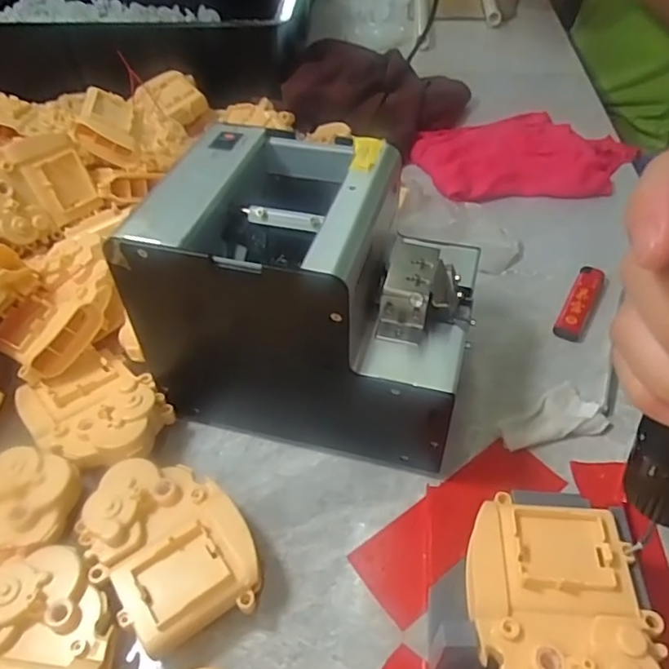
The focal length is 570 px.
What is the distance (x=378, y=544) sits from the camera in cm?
31.8

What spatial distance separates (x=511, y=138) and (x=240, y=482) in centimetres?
46.2

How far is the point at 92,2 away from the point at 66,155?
1.992 feet

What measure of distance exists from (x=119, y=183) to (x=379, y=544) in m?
0.357

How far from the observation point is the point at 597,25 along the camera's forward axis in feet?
2.682

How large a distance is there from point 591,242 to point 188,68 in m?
0.470

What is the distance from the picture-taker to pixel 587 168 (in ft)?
1.836

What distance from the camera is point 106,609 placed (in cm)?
27.8

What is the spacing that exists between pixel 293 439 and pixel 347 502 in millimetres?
53

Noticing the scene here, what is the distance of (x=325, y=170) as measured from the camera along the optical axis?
0.352 meters

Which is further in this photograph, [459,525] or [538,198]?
[538,198]

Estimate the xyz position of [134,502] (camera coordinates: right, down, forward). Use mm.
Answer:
(-105, 88, 300)

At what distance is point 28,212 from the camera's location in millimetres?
433

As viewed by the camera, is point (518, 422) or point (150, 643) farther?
point (518, 422)

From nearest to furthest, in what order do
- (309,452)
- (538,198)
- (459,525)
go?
(459,525), (309,452), (538,198)

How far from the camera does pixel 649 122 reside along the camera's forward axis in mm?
872

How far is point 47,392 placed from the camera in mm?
360

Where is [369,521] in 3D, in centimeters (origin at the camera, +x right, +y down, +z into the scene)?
(2.0, 10.7, 32.7)

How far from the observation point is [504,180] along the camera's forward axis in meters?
0.551

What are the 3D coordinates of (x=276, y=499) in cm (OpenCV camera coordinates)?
(-3.4, 9.8, 34.0)

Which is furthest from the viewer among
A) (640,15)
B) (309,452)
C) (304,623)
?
(640,15)

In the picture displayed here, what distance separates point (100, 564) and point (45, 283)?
0.201 meters

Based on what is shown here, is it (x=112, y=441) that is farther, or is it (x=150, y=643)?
(x=112, y=441)
